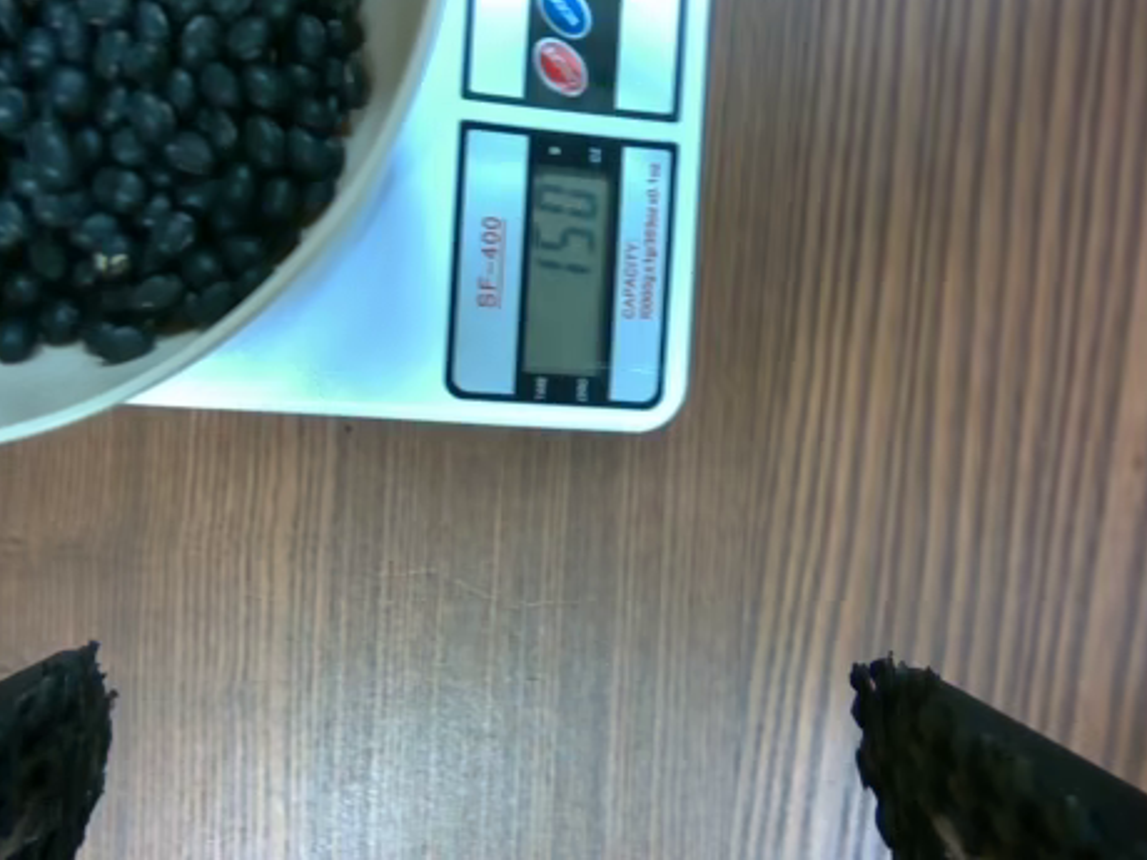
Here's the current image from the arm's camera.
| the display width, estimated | 1.9 cm |
